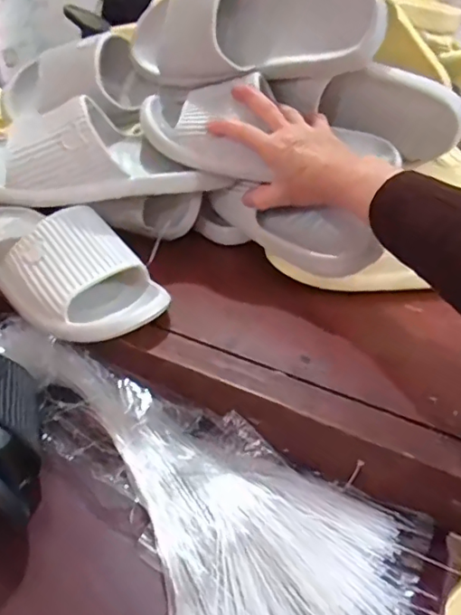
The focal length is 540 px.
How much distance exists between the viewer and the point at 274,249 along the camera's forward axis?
563 mm

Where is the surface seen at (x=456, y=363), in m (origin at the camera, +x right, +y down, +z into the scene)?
(0.201, 0.049, 0.486)

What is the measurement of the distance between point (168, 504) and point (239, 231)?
0.30m

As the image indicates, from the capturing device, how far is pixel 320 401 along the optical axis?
0.44 meters

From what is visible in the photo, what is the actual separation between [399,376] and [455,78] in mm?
510

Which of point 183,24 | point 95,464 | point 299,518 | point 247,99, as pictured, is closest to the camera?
point 299,518

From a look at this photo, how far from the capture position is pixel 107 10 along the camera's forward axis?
1.67m

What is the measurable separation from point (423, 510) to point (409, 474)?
3.4cm

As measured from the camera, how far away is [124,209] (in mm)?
604

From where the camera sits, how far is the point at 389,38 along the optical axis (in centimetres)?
59.5

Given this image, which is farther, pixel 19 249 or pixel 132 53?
pixel 132 53

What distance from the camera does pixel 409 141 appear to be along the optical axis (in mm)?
632

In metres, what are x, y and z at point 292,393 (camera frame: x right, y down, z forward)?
(0.051, 0.071, 0.447)

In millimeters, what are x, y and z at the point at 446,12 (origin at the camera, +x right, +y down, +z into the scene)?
(257, -350, 638)

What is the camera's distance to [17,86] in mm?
632

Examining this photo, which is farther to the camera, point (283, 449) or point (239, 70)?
point (239, 70)

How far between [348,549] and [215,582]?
10.2 cm

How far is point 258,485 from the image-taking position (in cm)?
43.8

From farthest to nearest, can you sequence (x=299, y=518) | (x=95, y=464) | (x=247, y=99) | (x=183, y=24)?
(x=183, y=24) → (x=247, y=99) → (x=95, y=464) → (x=299, y=518)

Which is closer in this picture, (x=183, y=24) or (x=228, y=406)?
(x=228, y=406)

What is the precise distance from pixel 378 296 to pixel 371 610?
28.8 cm

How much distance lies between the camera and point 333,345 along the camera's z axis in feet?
1.62

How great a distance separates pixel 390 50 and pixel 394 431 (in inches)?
17.01
